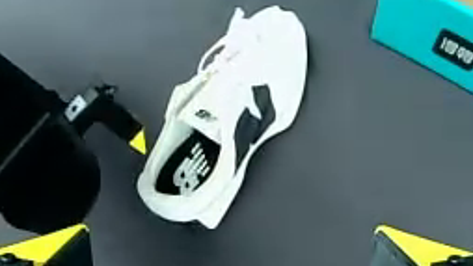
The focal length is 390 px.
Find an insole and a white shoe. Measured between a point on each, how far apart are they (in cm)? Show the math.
Insole: at (190, 164), depth ≈ 43.8 cm
White shoe: at (244, 93), depth ≈ 42.3 cm
Offset across the image ≈ 10.1 cm
Depth offset = 43.8 − 42.3 = 1.5 cm
Distance = √(offset across the image² + depth offset²) = √(10.1² + 1.5²) = 10.2 cm
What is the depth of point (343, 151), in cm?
45.0
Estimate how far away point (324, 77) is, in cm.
49.0
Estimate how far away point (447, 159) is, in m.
0.42
